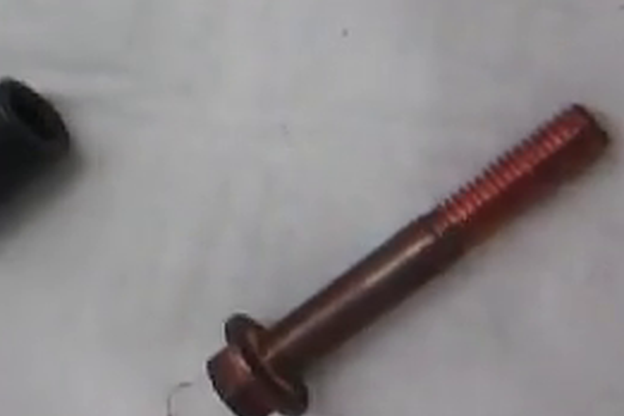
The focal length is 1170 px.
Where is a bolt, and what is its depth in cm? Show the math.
Location: (257, 374)
Edge pixels: (226, 401), (557, 115)
Span in the image = √((557 - 226)² + (401 - 115)²) = 437 px
Real span ≈ 6.9 cm
Depth = focal length × real span / span in the image = 1170 × 6.9 / 437 = 18.5 cm
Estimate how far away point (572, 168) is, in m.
0.17
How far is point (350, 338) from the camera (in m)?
0.19
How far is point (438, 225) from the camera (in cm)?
18.1
